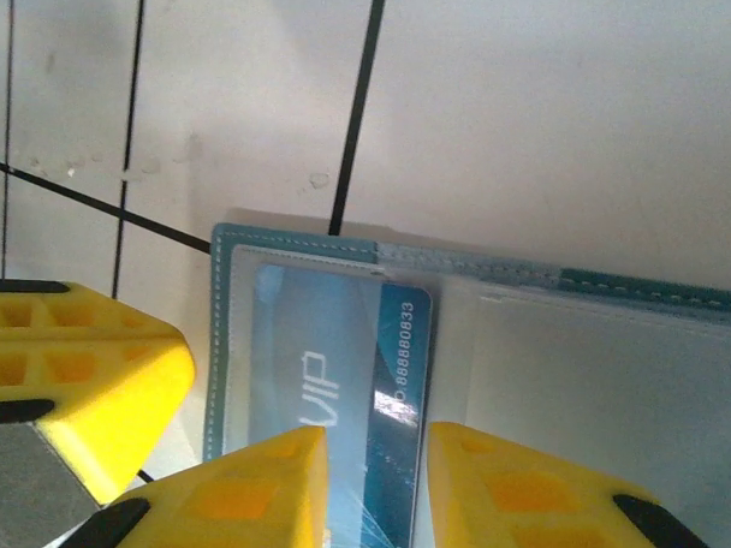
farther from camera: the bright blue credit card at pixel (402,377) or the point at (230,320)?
The point at (230,320)
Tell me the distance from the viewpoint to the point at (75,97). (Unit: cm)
19.3 centimeters
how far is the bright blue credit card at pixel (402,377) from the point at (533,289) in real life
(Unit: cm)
3.7 centimeters
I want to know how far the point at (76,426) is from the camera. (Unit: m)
0.098 meters
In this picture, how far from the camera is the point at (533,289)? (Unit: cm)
10.1 centimeters
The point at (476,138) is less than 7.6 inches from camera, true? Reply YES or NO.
YES
